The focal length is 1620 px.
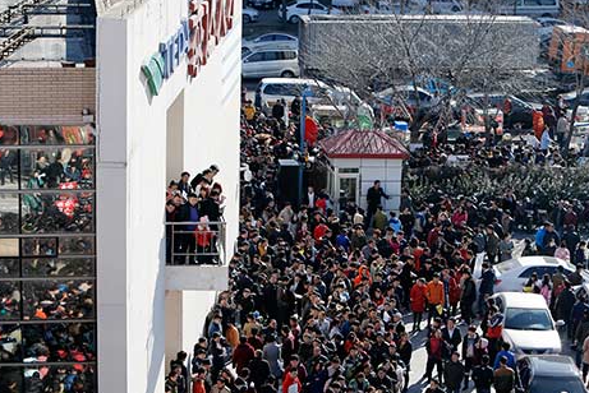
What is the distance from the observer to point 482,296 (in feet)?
102

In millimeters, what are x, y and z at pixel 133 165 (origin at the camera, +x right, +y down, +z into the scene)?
(-1903, -370, 19193)

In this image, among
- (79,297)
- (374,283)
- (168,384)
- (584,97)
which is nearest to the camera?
(79,297)

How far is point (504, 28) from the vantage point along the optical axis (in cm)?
4611

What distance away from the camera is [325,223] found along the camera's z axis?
109ft

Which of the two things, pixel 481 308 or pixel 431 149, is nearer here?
pixel 481 308

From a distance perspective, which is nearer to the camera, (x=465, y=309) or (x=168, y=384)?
(x=168, y=384)

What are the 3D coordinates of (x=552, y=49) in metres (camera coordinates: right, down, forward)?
(8.50, -4.86, 53.60)

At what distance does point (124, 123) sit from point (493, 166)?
22.3 m

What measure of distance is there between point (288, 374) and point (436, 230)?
31.8ft

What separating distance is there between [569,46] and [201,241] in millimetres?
30224

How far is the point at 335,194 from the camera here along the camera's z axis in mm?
37634

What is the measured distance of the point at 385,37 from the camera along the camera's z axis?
145 ft

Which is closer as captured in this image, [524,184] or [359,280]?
[359,280]

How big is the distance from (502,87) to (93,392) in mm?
27600

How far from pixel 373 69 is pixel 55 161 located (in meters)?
25.9

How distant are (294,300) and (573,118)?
17.4m

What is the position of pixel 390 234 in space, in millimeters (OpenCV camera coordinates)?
(1933, 761, 32792)

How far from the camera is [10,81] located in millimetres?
18658

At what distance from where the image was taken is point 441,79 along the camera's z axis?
44.4m

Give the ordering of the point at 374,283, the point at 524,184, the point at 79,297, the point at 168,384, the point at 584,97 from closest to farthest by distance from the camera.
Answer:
the point at 79,297 → the point at 168,384 → the point at 374,283 → the point at 524,184 → the point at 584,97

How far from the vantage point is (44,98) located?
1877cm

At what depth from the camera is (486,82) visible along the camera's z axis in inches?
1716
